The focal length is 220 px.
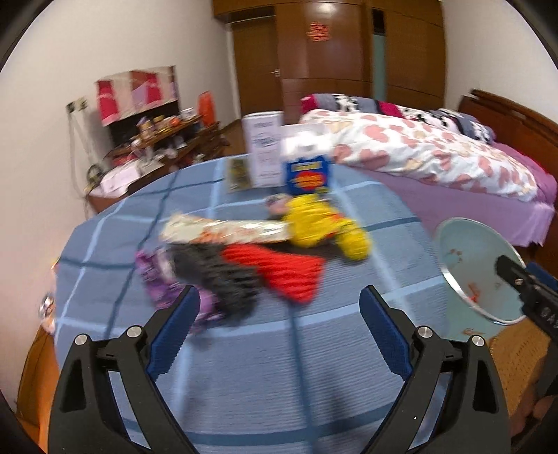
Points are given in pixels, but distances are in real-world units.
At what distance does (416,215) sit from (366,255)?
73.1 cm

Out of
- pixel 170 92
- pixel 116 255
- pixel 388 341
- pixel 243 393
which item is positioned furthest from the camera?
pixel 170 92

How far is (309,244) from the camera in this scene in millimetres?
230

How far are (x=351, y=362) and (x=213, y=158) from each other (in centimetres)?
223.0

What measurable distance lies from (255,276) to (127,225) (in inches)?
10.62

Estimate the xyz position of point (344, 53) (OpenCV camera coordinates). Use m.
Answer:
(0.928, -2.515, 2.218)

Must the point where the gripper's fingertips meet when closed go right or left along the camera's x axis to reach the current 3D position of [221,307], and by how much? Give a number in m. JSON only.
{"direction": "left", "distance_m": 0.051}

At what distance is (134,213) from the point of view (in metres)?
0.335

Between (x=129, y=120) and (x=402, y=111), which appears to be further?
(x=402, y=111)

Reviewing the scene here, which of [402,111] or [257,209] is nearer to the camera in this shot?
[257,209]

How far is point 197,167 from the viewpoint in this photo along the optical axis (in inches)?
18.43

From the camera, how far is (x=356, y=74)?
2385mm

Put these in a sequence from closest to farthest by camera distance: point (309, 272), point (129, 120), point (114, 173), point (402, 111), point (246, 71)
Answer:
1. point (309, 272)
2. point (114, 173)
3. point (129, 120)
4. point (402, 111)
5. point (246, 71)

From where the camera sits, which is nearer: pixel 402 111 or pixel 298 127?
pixel 298 127

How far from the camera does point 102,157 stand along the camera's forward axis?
3.588ft

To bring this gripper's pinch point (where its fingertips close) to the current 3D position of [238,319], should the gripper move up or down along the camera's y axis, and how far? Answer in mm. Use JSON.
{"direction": "down", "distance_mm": 51}

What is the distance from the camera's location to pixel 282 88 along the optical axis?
2.790 metres

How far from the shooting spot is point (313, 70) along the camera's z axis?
8.195 ft

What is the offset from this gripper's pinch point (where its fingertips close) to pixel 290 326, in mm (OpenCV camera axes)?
(11, 53, 51)

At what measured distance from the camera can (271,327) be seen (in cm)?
18.3

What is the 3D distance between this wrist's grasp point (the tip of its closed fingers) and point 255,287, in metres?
0.061

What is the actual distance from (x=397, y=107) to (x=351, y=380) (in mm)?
1858

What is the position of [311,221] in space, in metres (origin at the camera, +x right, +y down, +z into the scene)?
(0.034, -0.009, 0.229)

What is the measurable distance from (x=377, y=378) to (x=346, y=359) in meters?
0.032

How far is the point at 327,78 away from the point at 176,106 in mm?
2172

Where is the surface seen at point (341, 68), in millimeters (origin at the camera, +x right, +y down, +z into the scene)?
(907, -2333, 2379)

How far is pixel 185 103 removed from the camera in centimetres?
203.8
